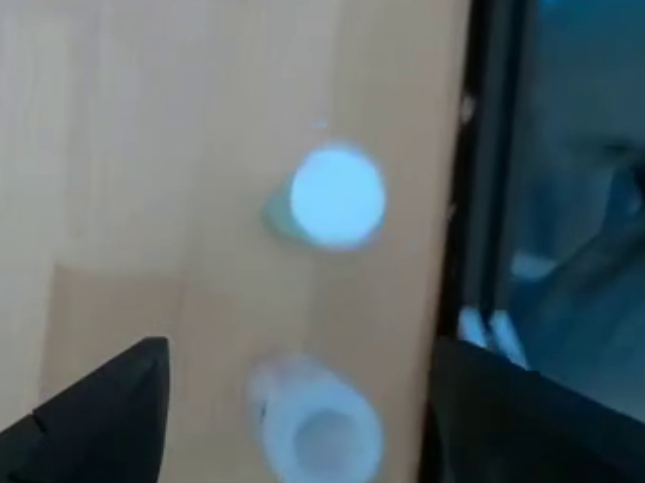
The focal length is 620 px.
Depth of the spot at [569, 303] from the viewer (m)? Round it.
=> That's 0.59 m.
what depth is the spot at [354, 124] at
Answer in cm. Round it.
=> Roughly 23 cm.
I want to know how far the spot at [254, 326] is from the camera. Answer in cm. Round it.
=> About 22 cm.
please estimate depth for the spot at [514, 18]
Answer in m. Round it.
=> The camera is 0.25 m from the spot at [514, 18].
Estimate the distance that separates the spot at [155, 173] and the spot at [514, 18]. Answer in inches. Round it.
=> About 6 in apart.
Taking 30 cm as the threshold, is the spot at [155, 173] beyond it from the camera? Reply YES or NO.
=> NO.
